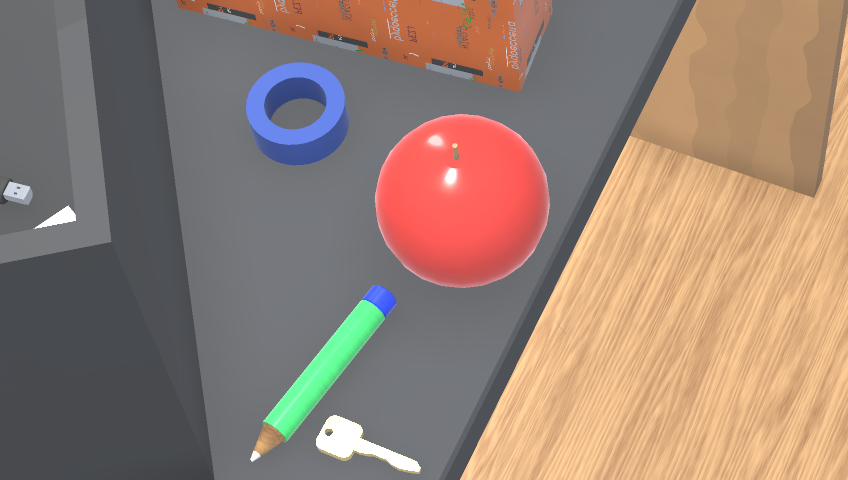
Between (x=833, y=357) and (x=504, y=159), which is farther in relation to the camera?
(x=833, y=357)

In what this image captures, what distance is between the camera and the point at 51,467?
35.24 inches

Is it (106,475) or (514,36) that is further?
(514,36)

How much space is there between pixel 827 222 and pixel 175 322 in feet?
3.258

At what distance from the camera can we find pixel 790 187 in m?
1.795

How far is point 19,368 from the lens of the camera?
2.676ft

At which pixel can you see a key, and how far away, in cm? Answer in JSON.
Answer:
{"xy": [354, 443], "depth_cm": 93.6}

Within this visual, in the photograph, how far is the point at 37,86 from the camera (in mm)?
1058

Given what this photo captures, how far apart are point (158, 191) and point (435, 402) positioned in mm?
163

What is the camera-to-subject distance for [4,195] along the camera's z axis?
1015mm

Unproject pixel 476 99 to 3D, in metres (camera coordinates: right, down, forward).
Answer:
(0.027, -0.072, 1.033)

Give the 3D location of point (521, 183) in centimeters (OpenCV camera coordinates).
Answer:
(4.5, -2.6, 92.8)

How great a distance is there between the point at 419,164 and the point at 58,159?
214 mm

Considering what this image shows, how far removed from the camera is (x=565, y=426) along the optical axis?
1.699 metres

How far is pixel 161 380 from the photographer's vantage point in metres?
0.845

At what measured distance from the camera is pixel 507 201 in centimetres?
92.3

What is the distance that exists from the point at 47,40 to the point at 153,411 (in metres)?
0.286

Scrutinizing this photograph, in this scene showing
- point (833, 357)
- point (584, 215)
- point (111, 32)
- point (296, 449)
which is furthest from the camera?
point (833, 357)
